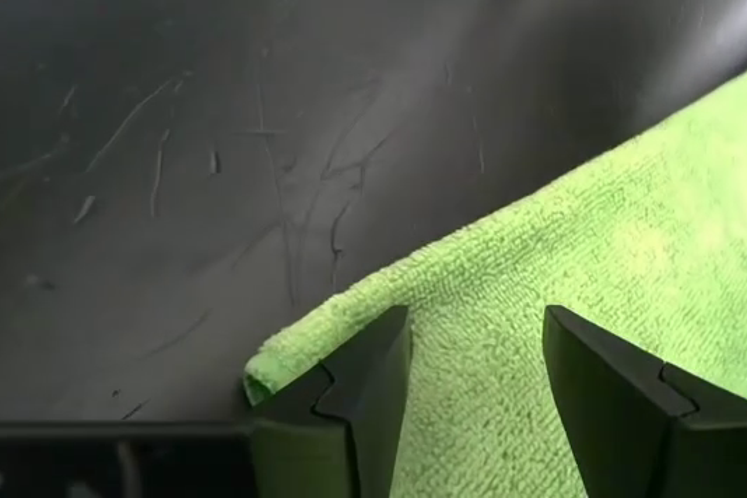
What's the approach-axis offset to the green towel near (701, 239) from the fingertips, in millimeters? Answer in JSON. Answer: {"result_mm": 51}
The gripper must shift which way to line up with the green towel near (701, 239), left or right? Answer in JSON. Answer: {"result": "right"}
